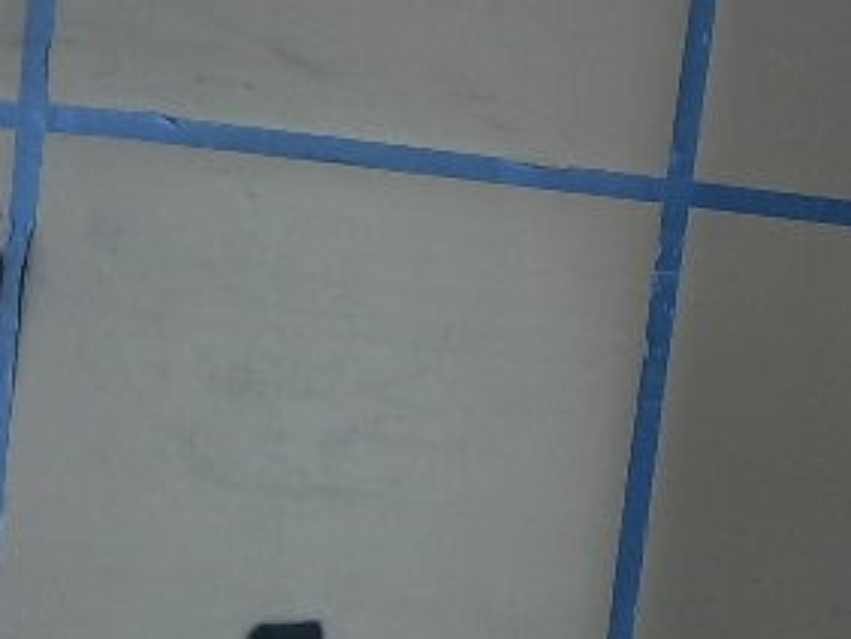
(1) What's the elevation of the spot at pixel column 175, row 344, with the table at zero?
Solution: 0.000 m
